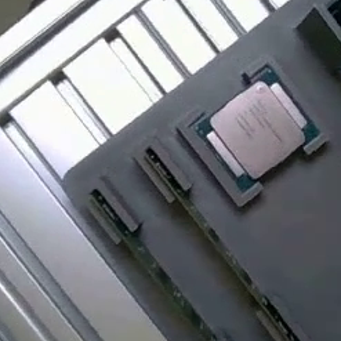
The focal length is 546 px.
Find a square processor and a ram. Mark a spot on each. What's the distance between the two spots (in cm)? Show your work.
Square processor: pixel (257, 131), depth ≈ 29.6 cm
Ram: pixel (167, 282), depth ≈ 30.1 cm
Offset in the image plane ≈ 9.6 cm
Depth offset = 30.1 - 29.6 = 0.5 cm
Distance = √(offset in the image plane² + depth offset²) = √(9.6² + 0.5²) = 9.6 cm
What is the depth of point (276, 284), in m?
0.313
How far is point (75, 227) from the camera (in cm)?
32.4
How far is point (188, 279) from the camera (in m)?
0.315
